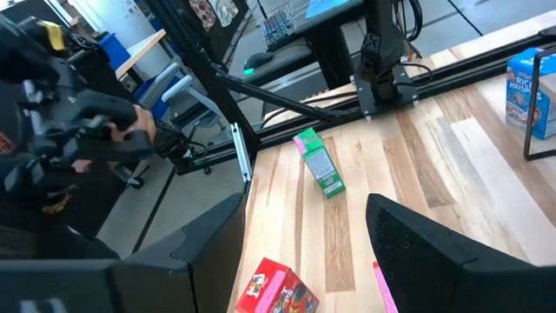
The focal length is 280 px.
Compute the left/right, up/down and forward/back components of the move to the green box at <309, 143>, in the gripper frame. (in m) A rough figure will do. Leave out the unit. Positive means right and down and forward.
0.04, 0.10, 0.39
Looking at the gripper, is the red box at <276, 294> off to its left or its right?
left
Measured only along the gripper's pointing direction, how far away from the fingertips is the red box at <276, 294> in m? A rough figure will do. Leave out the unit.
0.16
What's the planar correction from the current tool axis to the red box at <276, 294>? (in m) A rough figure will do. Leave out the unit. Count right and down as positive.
-0.02, 0.22
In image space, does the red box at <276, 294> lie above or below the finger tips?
below
